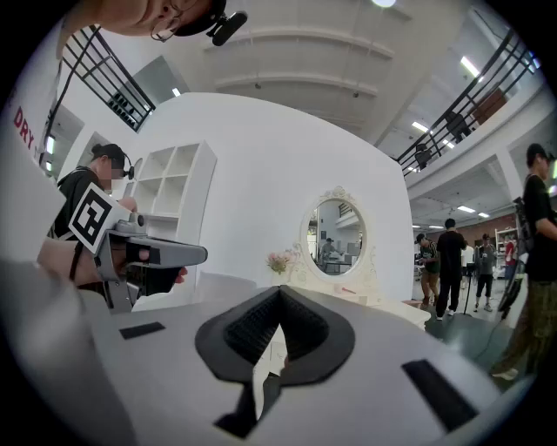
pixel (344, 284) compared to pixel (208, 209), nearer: Pixel (344, 284)
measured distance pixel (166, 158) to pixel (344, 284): 72.8 in
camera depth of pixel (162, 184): 31.0 in
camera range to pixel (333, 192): 38.3 in
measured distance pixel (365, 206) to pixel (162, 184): 64.0 in
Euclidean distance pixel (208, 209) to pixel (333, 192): 40.1 in
